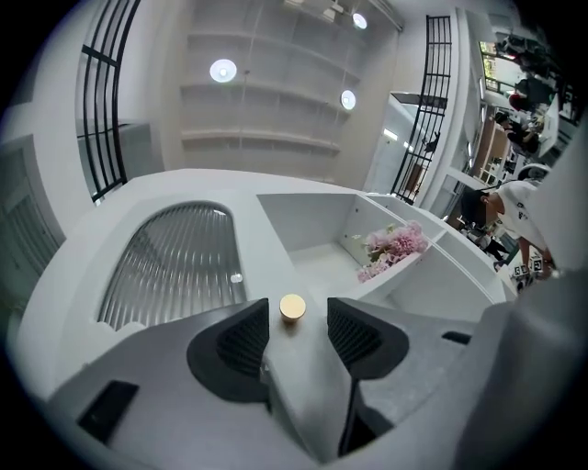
Input: Can you tell how far point <395, 155> is from the camera (inches)? Digits only.
Output: 183.5
Input: How far back from the lens is point <228, 240> (inches)? Digits only.
Output: 7.0
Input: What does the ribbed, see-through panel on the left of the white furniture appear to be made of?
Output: Ribbed glass or clear plastic.
Input: Of point <268, 207> and point <389, 203>, which one is farther from the camera?
Output: point <389, 203>
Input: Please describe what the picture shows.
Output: A gripper with two black ribbed fingers is positioned near a small gold-coloured knob on a white piece of furniture, which has a ribbed translucent panel and open compartments, one holding pink flowers, while people are visible in the background on the right.
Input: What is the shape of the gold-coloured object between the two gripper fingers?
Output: The gold-coloured object is round.
Input: In terms of distance from the camera, does point <374, 118> exceed the knob at pixel <291, 308>?
Output: yep
